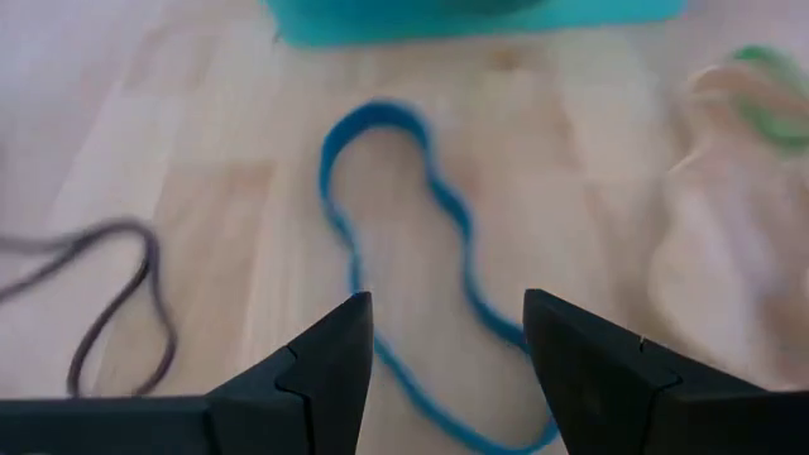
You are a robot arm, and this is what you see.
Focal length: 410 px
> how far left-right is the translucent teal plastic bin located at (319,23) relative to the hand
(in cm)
5.8 to the left
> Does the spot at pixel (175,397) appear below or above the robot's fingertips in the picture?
below
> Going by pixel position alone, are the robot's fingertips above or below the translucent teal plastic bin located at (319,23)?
below
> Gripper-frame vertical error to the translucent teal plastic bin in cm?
8.6 up
